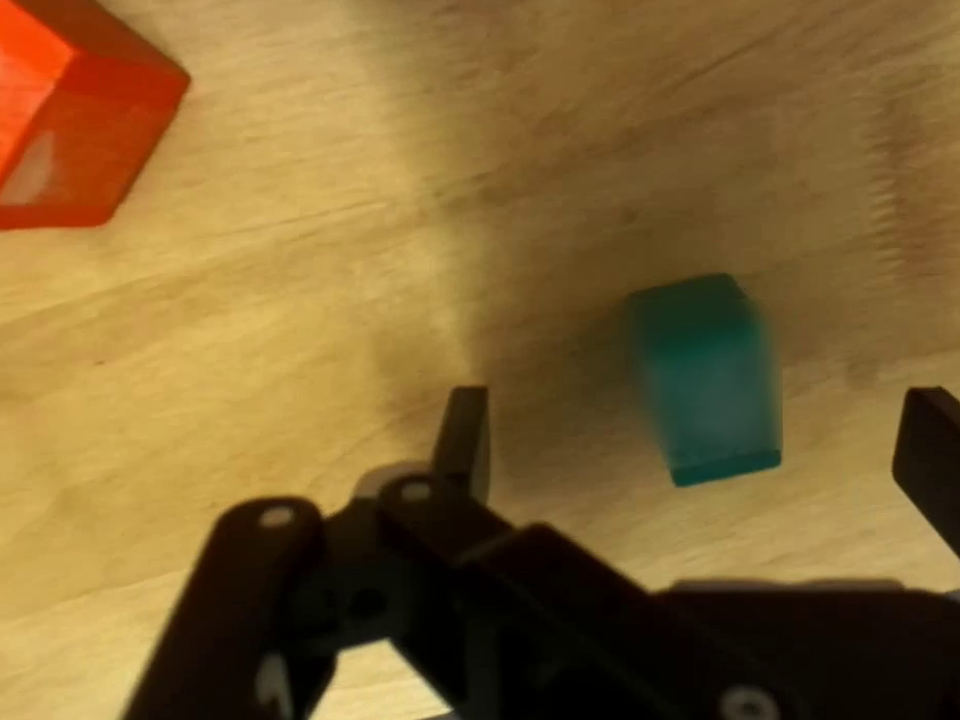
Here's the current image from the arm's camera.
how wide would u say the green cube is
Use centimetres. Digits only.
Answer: 2.5
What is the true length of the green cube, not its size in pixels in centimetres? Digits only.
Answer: 4.4
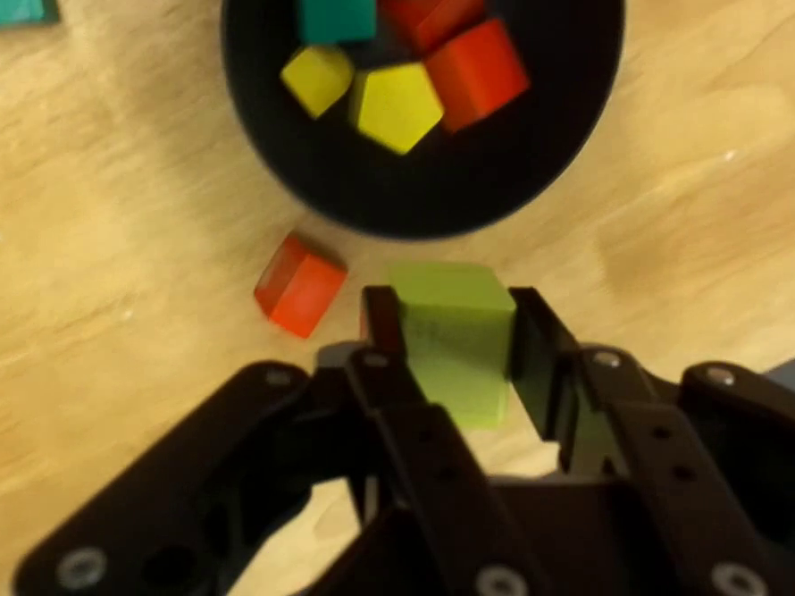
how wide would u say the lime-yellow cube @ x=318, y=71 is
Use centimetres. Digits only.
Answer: 3.2
